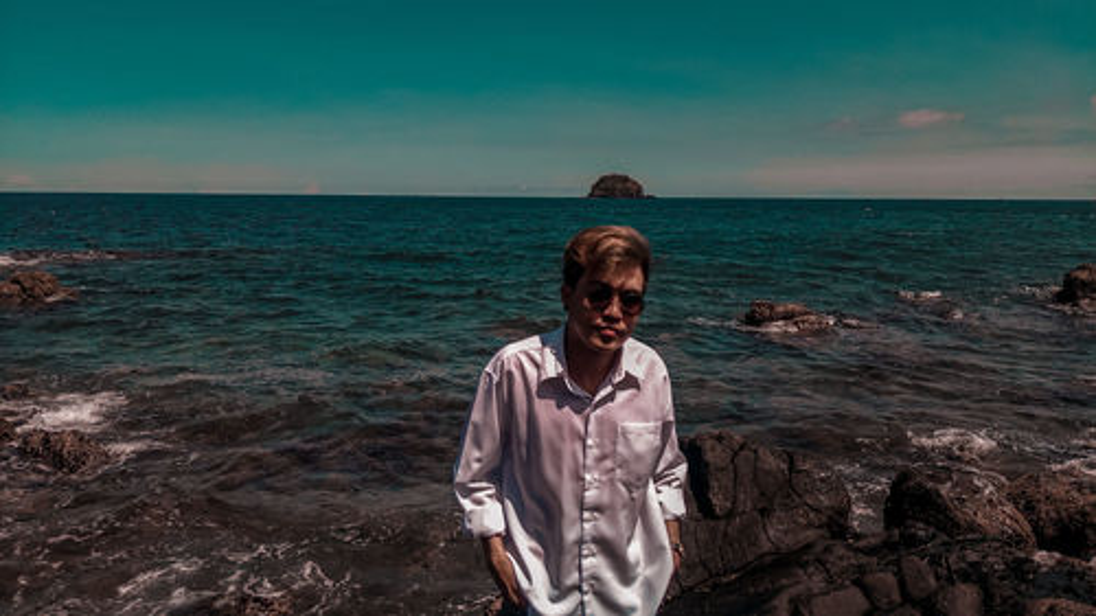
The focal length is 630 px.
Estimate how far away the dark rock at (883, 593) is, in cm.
442.8
